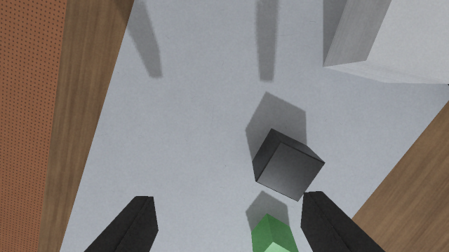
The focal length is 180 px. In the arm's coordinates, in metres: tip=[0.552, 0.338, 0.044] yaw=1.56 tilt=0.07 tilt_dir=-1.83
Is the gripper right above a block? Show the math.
Block: pixel (273, 236)
Going straight down, the gripper lands at: (232, 150)
Offset right in the picture ≈ 0.035 m
Offset up in the picture ≈ -0.070 m
Picture right, in the arm's axes = (cos(yaw), sin(yaw)) = (cos(1.56), sin(1.56)) = (0.011, 1.000)
Picture up, in the arm's axes = (-sin(yaw), cos(yaw)) = (-1.000, 0.011)
Move = offset right · picture right + offset up · picture up = 0.035 · (0.011, 1.000) + (-0.070) · (-1.000, 0.011) = (0.070, 0.034) m
Goal = tip + move = (0.552, 0.338) + (0.070, 0.034) = (0.622, 0.372) m
Length of the move = √(0.070² + 0.034²) = 0.078 m
Lined up (within 0.02 m)? 0.078 ≥ 0.02, so no
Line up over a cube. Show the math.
Cube: pixel (286, 165)
Going straight down, the gripper lands at: (232, 150)
Offset right in the picture ≈ 0.039 m
Offset up in the picture ≈ 0.003 m
Picture right, in the arm's axes = (cos(yaw), sin(yaw)) = (cos(1.56), sin(1.56)) = (0.011, 1.000)
Picture up, in the arm's axes = (-sin(yaw), cos(yaw)) = (-1.000, 0.011)
Move = offset right · picture right + offset up · picture up = 0.039 · (0.011, 1.000) + 0.003 · (-1.000, 0.011) = (-0.003, 0.039) m
Goal = tip + move = (0.552, 0.338) + (-0.003, 0.039) = (0.549, 0.377) m
Length of the move = √((-0.003)² + 0.039²) = 0.039 m
Lined up already (within 0.02 m)? 0.039 ≥ 0.02, so no
